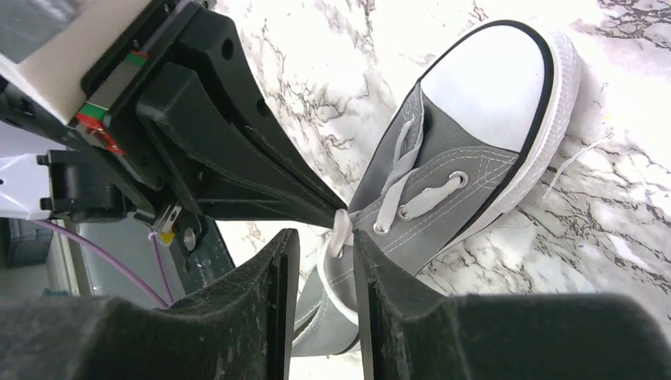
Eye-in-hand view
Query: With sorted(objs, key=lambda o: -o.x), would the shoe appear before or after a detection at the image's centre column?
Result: before
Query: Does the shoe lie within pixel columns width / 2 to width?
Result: yes
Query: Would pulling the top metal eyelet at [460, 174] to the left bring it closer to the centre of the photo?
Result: yes
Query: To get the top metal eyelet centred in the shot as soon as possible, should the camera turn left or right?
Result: right
